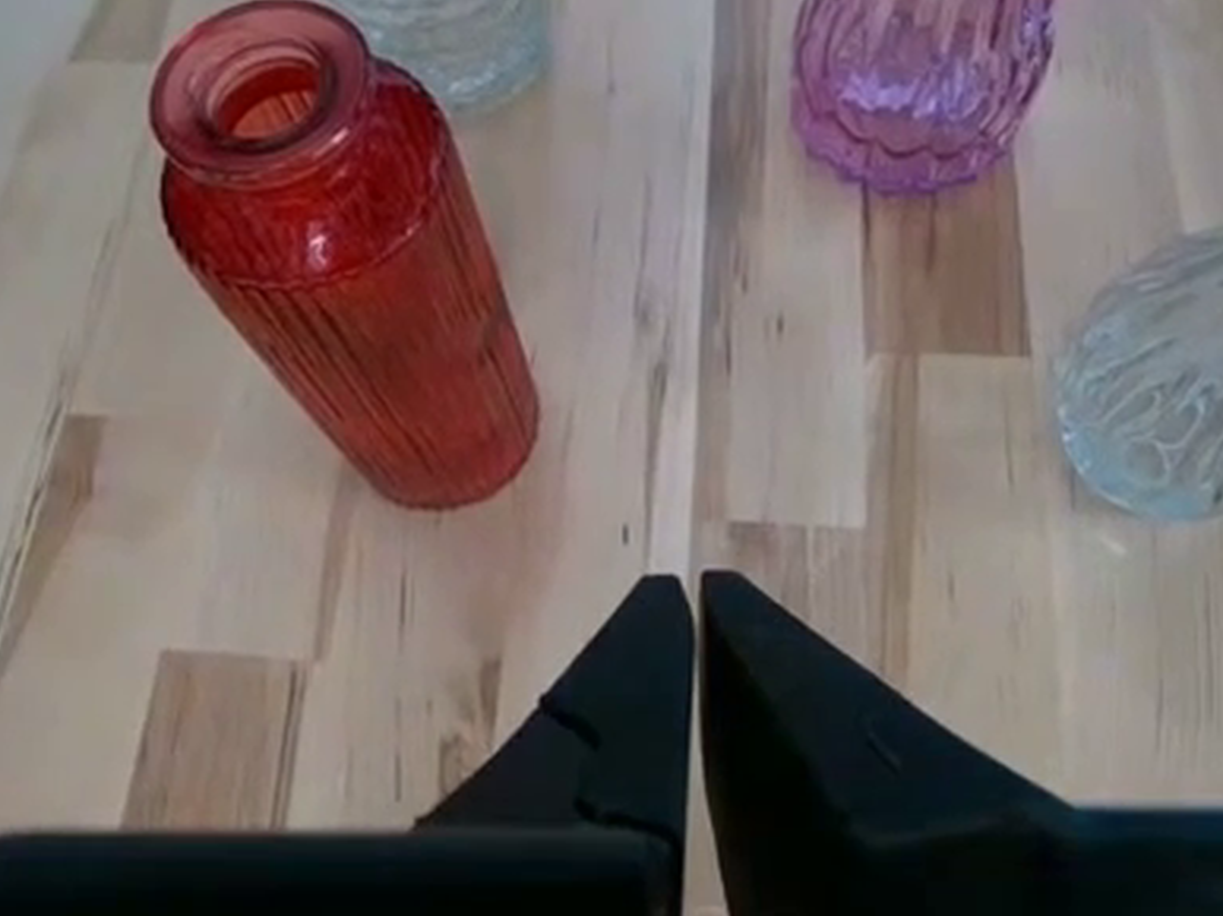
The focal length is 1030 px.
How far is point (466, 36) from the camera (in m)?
0.289
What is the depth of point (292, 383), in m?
0.207
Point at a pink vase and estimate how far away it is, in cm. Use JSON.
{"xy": [927, 33], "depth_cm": 25.6}
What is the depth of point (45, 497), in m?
0.277
